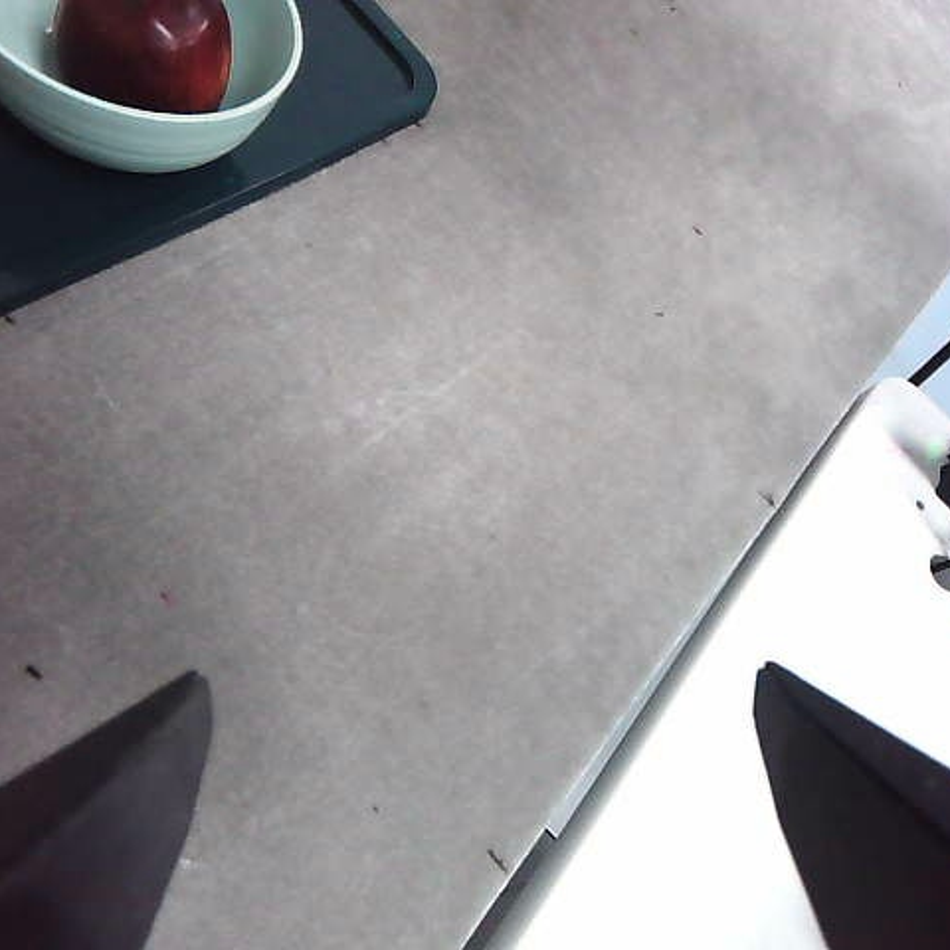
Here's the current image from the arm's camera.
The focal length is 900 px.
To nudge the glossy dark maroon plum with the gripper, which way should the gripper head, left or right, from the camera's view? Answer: Left
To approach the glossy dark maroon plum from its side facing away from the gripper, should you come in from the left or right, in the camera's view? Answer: Left
